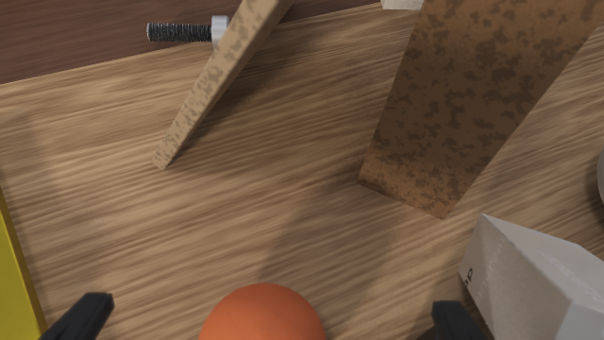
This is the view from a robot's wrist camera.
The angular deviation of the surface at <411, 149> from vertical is 0°.
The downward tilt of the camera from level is 56°.
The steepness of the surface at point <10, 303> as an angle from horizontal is 0°.
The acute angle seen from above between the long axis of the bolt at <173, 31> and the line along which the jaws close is 6°.
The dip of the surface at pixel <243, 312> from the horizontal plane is 25°.
